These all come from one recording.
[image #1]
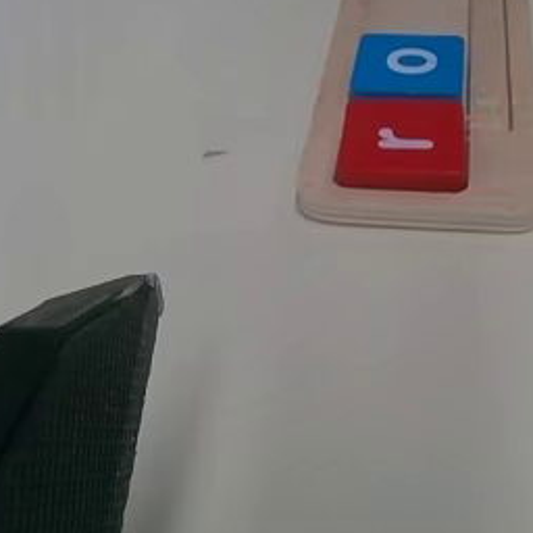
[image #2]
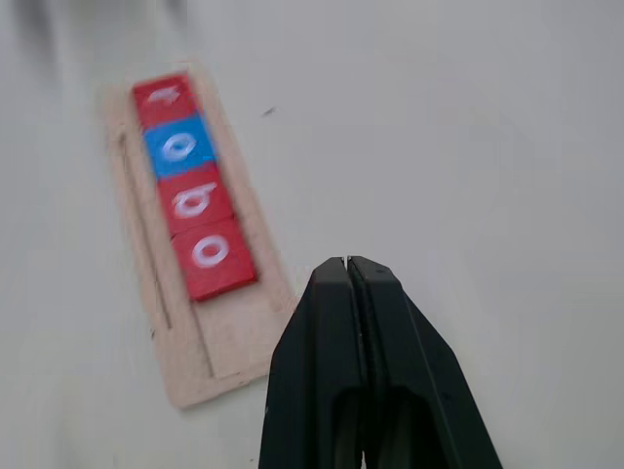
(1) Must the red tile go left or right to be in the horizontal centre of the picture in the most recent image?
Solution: right
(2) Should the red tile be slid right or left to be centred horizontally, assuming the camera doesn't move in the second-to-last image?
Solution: left
